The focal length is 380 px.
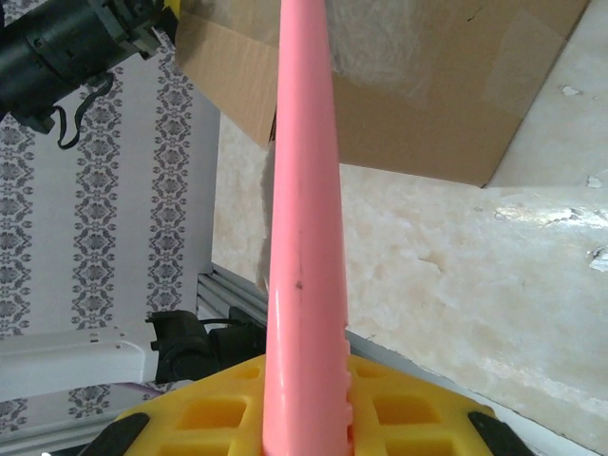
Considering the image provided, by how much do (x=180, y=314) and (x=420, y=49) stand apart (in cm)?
43.1

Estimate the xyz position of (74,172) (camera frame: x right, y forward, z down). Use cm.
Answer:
(-42.2, 68.1, -11.0)

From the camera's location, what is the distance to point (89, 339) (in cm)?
41.7

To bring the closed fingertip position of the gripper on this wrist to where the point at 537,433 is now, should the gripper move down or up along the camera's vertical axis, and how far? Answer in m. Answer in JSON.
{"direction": "down", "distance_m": 0.085}

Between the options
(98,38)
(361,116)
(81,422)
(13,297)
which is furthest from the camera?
(81,422)

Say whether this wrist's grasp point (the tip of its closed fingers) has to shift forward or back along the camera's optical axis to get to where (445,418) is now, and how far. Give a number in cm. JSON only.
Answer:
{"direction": "back", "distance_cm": 2.5}

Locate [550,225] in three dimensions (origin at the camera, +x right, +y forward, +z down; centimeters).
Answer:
(14.5, 21.7, -0.4)

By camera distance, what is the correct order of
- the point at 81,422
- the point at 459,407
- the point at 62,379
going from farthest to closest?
the point at 81,422 → the point at 62,379 → the point at 459,407

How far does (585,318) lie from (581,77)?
0.13 metres

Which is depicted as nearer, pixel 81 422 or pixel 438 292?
pixel 438 292

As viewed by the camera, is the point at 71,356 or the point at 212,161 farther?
the point at 212,161

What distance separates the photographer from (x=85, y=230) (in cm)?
69.8

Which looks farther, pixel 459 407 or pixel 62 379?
pixel 62 379

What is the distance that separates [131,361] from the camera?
425 millimetres

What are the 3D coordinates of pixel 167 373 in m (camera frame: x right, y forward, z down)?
(-0.164, 0.446, 0.170)

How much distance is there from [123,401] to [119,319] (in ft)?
0.56

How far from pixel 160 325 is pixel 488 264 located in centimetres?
38.6

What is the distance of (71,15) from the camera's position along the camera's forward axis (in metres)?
0.26

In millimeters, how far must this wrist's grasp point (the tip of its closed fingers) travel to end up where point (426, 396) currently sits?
31

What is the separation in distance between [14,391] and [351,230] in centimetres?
37.7

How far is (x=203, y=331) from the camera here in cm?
49.0

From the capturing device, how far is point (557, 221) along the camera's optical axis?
0.21 metres

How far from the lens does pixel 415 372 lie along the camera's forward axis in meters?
0.30

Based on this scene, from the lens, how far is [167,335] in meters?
0.46

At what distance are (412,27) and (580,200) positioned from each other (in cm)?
13.5

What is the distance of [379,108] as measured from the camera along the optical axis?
177 mm

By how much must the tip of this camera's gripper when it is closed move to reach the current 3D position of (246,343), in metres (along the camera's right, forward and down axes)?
(-0.080, 0.418, 0.117)
